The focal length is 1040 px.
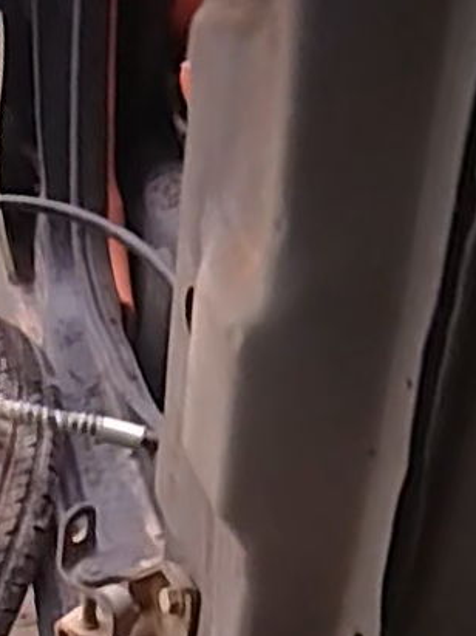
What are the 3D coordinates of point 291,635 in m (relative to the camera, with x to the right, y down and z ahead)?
(0.022, 0.130, 0.419)

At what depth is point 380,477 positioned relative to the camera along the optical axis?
0.369 meters

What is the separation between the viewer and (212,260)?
1.268 feet

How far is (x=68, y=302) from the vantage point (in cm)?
110.2

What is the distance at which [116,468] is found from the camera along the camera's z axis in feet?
2.940

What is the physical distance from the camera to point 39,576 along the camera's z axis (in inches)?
31.89

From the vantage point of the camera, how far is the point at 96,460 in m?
0.909

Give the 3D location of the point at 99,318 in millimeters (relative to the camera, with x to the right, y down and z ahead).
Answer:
(-144, 1, 1070)

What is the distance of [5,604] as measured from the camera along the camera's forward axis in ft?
2.601

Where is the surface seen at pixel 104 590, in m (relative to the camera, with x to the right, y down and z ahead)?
(-0.068, 0.139, 0.517)

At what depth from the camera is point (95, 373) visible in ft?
3.362

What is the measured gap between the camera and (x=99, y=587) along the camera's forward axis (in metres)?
0.516
